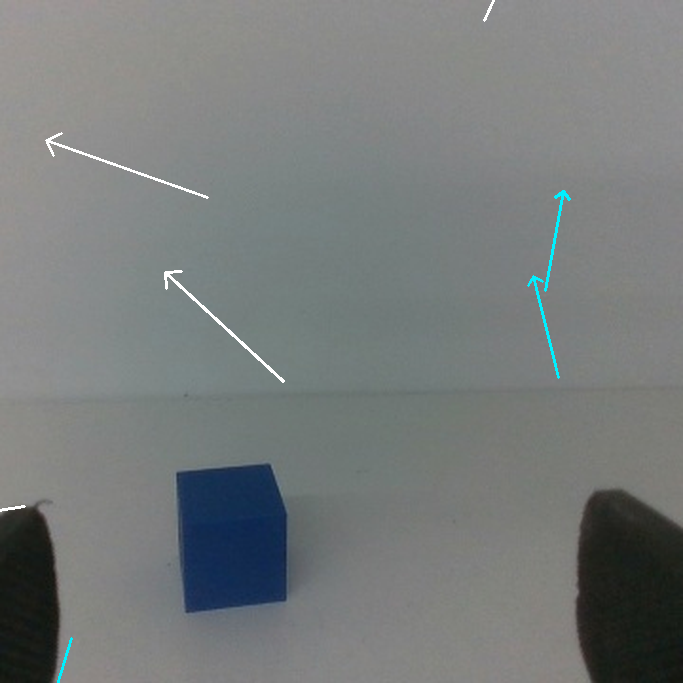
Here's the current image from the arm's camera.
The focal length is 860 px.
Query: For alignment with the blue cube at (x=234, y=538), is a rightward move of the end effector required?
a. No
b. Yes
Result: a
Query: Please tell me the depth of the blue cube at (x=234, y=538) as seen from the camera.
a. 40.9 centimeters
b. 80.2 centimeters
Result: a
